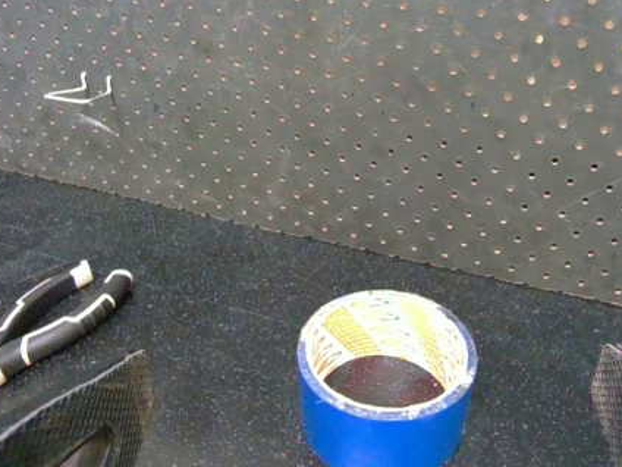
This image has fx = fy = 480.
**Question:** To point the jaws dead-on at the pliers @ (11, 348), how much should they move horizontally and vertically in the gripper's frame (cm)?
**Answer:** 21.7cm to the left / 13.3cm down

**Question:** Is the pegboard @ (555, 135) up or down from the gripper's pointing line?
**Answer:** down

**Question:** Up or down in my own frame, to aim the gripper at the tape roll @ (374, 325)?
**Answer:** down

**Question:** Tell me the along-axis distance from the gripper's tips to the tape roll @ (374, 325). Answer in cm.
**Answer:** 15.0cm

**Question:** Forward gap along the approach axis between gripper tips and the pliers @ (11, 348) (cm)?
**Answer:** 13.1cm

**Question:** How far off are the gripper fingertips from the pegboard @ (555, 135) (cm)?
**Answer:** 26.7cm

